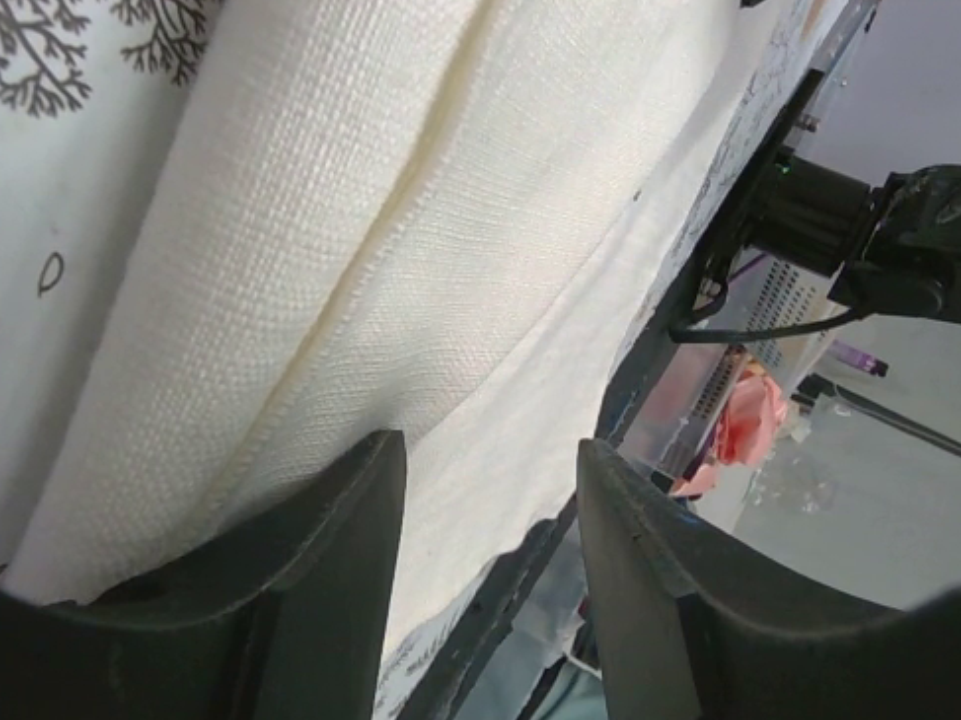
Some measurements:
Prompt: how far the cream-white soft cloth napkin at column 399, row 235 from gripper fingers
A rough figure will do.
Response: Distance from the claw tips to the cream-white soft cloth napkin at column 399, row 235 is estimated at 2 inches.

